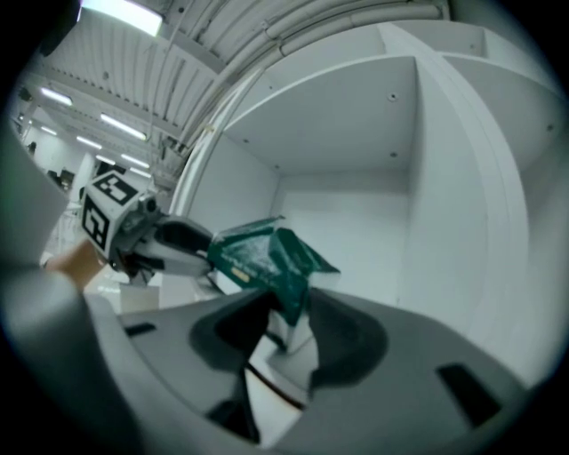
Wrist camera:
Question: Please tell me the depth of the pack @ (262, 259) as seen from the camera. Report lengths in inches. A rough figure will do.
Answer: 5 in

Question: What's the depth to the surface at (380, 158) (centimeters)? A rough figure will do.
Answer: 24 cm

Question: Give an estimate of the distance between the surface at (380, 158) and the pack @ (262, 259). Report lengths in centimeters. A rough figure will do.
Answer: 30 cm

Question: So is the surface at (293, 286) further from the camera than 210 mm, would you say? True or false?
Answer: false

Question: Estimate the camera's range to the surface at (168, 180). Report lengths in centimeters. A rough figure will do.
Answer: 233 cm

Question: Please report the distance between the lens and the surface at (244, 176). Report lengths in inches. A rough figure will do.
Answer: 14 in

